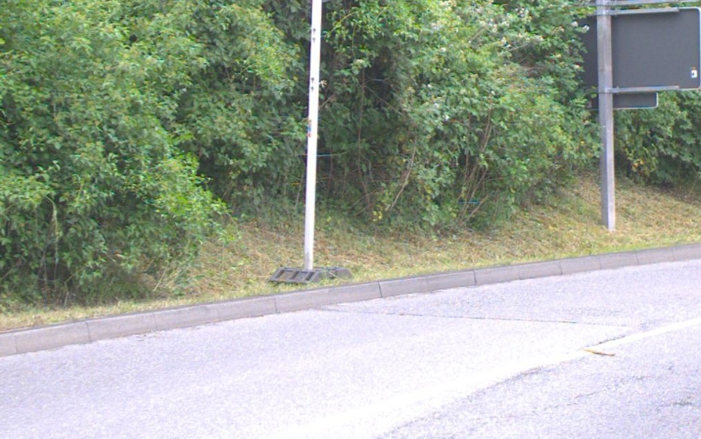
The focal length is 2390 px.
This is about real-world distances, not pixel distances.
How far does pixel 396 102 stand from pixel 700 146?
7839 millimetres

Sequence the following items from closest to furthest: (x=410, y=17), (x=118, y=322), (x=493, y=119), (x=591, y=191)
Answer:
(x=118, y=322), (x=410, y=17), (x=493, y=119), (x=591, y=191)

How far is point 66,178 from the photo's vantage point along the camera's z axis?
18360 millimetres

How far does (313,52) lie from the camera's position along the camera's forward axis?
74.6 ft

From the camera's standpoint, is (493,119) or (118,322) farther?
(493,119)

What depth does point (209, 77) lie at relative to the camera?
20144mm

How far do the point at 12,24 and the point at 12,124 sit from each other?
3351 mm

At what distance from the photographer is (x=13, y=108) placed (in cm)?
1837

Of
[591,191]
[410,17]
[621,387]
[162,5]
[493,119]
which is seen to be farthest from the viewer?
[591,191]

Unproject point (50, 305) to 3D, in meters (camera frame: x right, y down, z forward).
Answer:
(-2.29, 0.65, 18.25)

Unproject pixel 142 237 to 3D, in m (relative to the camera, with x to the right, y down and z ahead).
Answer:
(-1.64, 0.14, 18.94)

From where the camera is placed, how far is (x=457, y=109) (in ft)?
80.7

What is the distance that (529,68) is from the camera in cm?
2726

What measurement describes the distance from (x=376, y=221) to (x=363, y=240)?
3.20 feet

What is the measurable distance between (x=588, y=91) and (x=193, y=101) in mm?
9669

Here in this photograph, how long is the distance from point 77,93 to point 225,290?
2.67m

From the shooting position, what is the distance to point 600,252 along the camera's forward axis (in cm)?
2550

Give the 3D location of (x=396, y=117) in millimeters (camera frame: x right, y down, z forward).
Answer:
(487, -1063, 25216)

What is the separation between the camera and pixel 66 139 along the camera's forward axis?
60.0 feet

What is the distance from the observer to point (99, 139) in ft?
59.7

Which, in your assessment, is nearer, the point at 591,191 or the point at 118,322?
the point at 118,322

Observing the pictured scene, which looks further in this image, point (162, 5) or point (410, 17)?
point (410, 17)

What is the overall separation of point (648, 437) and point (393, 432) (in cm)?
130
